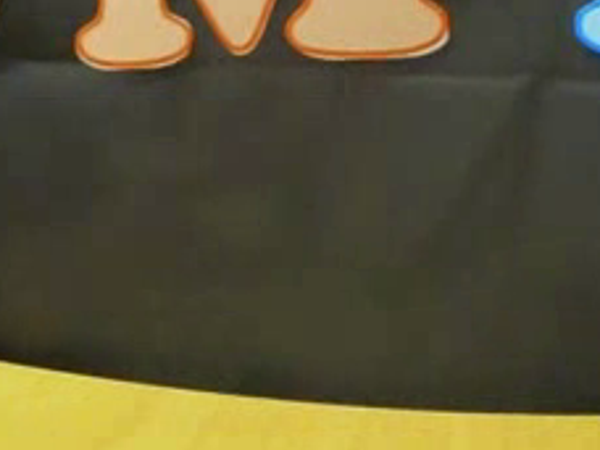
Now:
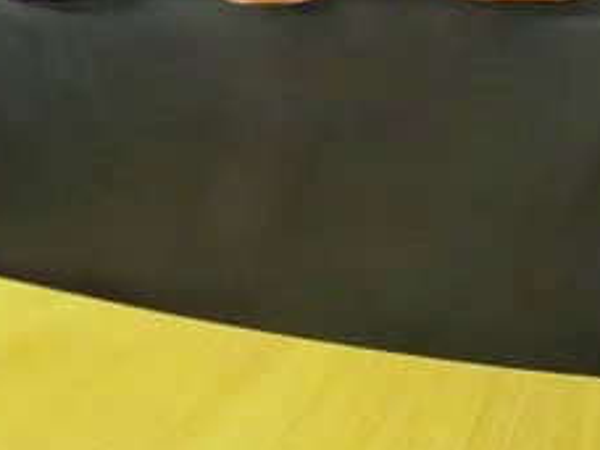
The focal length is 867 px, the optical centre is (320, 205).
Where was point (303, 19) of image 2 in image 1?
[165, 83]
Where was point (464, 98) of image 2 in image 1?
[317, 154]
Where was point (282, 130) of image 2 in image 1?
[146, 189]
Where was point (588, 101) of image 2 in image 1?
[435, 153]
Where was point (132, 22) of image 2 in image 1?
[0, 88]
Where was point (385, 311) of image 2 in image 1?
[253, 359]
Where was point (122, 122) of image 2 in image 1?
out of view
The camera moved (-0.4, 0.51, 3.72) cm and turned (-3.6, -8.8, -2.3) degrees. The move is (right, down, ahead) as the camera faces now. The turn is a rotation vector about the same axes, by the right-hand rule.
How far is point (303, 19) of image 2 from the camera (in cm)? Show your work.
In image 1: (165, 83)
Lens distortion: too large to triangulate
Depth by eye ≈ 75.9 cm
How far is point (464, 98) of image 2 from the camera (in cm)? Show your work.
In image 1: (317, 154)
Lens distortion: too large to triangulate
Depth by eye ≈ 72.1 cm
